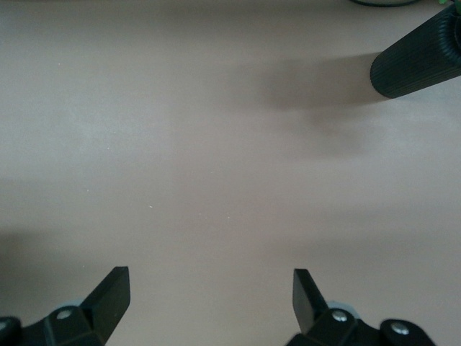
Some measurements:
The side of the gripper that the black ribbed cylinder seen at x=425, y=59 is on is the right.
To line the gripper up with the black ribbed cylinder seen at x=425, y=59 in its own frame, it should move 29.6 cm to the right and 19.8 cm up.
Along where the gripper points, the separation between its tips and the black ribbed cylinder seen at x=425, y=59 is 26.3 cm.
